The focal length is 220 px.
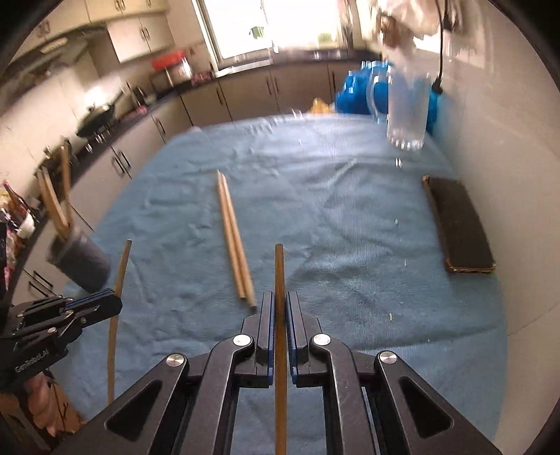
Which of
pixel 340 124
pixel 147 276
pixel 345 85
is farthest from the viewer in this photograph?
pixel 345 85

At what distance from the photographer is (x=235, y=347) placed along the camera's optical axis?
7.4 centimetres

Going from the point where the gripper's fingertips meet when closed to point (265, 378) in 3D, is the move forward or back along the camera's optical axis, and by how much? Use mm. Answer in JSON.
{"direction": "back", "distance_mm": 64}

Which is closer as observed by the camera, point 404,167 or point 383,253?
point 383,253

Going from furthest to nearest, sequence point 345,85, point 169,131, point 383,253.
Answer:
1. point 169,131
2. point 345,85
3. point 383,253

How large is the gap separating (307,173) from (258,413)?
32.0 cm

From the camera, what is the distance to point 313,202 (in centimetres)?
28.2

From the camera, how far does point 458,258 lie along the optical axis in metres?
0.182

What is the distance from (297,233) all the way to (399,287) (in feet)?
0.435

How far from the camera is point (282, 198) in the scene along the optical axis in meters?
0.296

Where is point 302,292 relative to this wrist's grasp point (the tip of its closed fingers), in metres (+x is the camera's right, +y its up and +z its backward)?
(0.025, -0.014, -0.081)

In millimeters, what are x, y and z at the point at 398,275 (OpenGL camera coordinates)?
(128, -36, -198)

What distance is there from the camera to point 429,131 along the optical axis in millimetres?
490

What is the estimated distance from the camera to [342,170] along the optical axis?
312 mm

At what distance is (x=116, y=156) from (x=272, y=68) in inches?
42.11

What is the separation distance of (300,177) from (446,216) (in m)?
0.223

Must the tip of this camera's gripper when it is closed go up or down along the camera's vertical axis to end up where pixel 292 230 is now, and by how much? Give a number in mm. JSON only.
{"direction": "up", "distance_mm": 49}

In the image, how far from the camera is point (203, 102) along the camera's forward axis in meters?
1.283

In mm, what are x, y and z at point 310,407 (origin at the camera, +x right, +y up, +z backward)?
(29, -140, -140)

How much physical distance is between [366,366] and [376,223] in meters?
0.211

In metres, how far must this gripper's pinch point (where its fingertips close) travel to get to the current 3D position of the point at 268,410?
0.110

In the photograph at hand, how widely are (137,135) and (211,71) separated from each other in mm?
939

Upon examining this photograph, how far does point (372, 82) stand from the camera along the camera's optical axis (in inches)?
11.60

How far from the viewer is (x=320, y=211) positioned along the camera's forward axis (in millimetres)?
269

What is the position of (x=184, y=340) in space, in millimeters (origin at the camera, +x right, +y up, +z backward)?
(-97, -104, -197)

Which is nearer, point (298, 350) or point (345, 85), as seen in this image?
point (298, 350)

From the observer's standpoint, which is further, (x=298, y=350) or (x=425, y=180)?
(x=425, y=180)
